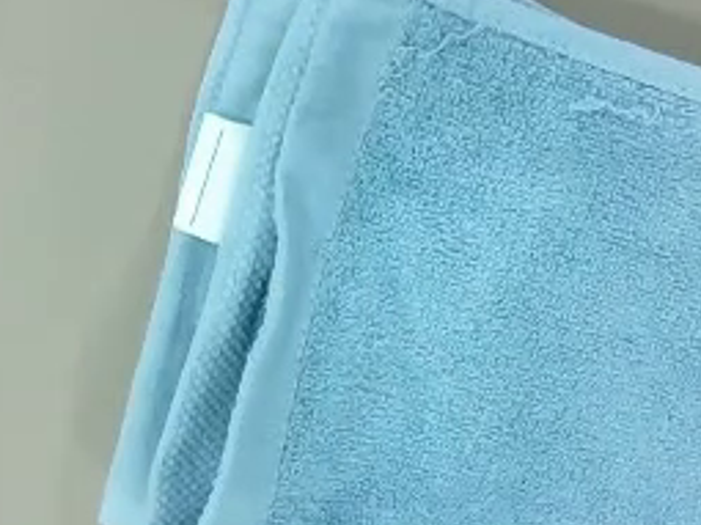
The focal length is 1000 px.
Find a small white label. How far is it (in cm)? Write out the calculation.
Position in the image: (204, 202)
Edges: (196, 236), (225, 118)
Size in pixels = √((225 - 196)² + (236 - 118)²) = 122 px
Physical size ≈ 3.2 cm
Distance = focal length · physical size / size in pixels = 1000 · 3.2 / 122 = 26.2 cm
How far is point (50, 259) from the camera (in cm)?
27.3
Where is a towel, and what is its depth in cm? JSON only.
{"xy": [523, 311], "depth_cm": 25.0}
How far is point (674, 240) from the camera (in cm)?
23.9
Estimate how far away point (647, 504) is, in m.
0.259
